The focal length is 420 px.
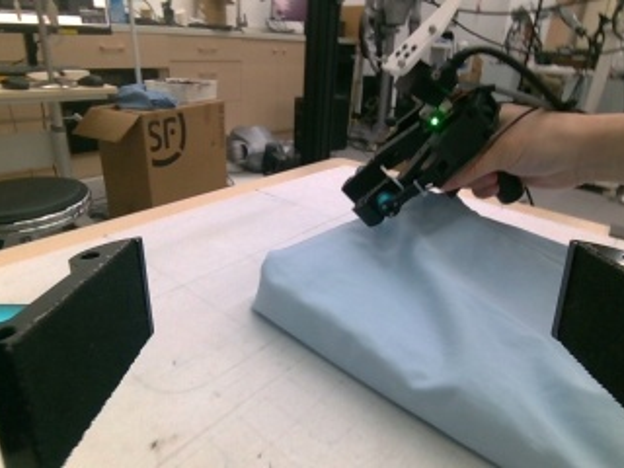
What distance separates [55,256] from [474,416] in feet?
1.172

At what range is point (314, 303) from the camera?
0.270 metres

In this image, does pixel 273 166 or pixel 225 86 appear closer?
pixel 273 166

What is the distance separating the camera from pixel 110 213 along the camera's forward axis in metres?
1.924

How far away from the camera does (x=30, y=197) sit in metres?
1.070

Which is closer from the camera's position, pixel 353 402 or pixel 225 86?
pixel 353 402

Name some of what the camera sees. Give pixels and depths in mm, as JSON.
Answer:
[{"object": "garment", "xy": [441, 322], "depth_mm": 261}]

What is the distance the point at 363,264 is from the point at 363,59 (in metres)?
3.707

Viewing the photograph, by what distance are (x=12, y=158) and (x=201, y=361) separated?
1.877 m

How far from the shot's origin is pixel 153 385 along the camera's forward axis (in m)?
0.238

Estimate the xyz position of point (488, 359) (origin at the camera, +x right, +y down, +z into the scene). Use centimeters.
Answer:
(9.6, 6.9, 23.0)

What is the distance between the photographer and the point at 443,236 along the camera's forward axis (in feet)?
1.133

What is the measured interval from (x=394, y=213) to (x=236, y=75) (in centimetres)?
302.6

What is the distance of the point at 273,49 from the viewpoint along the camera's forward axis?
10.630 feet

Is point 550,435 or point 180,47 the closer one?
point 550,435

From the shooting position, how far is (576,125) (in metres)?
0.299

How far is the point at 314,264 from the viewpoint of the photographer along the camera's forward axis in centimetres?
30.6

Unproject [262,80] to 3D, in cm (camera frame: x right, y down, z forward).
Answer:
(-38.3, -117.9, 325.3)
